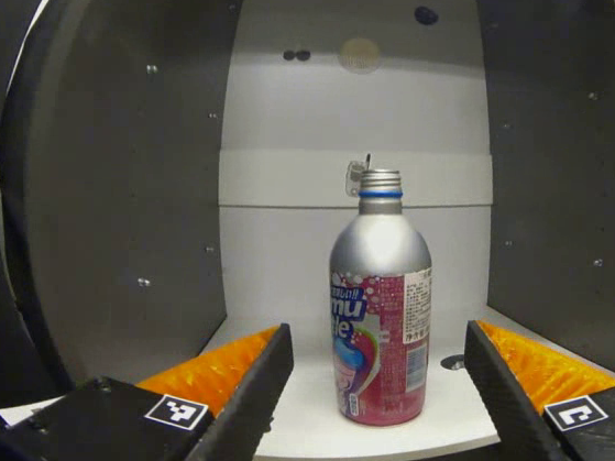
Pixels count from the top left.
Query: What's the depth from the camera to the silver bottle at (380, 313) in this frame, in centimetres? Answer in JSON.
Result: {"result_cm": 19.0}
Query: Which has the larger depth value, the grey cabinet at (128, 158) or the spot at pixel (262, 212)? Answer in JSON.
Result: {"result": "spot at pixel (262, 212)"}
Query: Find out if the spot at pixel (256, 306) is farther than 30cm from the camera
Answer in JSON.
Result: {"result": true}
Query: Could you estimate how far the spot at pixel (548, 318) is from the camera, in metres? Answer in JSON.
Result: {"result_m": 0.277}
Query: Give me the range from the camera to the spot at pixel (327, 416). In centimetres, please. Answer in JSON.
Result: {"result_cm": 22.9}
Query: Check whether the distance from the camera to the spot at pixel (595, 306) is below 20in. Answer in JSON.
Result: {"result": true}
